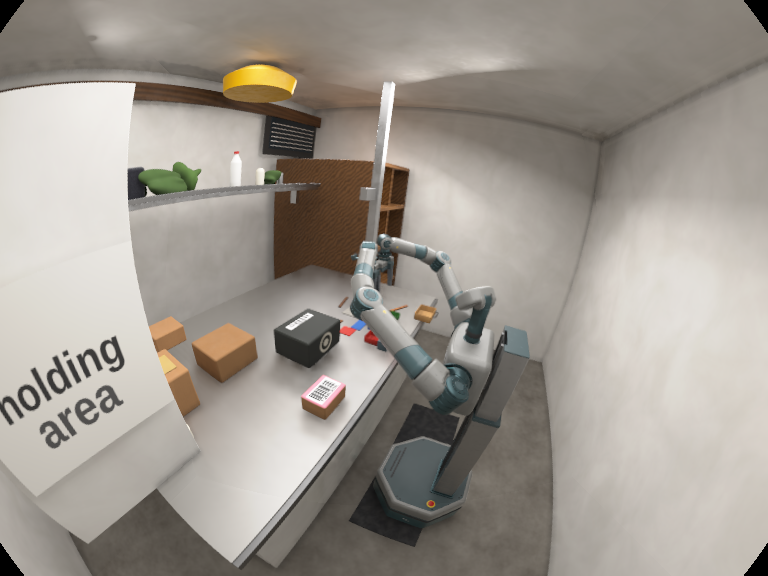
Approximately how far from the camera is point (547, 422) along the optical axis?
80.75 inches

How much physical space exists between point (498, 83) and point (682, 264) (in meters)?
1.703

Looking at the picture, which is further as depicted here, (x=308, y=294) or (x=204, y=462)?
(x=308, y=294)

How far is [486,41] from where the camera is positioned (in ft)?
3.291

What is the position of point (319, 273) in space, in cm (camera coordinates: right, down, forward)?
(-59.6, -13.4, 251.9)

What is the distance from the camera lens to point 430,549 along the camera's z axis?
1.071 m

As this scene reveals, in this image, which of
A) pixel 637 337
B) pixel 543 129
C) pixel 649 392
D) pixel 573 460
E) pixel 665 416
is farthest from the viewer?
pixel 543 129

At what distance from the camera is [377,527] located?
1.197 meters

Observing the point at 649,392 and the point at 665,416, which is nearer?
the point at 665,416

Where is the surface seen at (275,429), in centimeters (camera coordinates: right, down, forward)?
(-41.9, 54.7, 92.2)

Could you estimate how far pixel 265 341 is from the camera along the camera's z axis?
4.740 ft

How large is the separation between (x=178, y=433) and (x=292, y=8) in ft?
6.110

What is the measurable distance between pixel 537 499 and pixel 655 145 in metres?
2.520

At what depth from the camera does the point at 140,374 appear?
47.4 cm

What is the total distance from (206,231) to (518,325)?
11.428 feet

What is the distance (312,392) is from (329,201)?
198.2 cm

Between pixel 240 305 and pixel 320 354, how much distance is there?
2.712 feet

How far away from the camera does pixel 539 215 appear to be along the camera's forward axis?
251.9cm

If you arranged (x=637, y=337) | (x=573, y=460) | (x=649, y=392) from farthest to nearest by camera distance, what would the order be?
1. (x=573, y=460)
2. (x=637, y=337)
3. (x=649, y=392)

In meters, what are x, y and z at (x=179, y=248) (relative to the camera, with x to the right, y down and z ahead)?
(-1.824, -0.352, 1.994)

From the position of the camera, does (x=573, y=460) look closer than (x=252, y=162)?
Yes

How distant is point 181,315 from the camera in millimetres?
2154

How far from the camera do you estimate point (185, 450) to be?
66.4cm
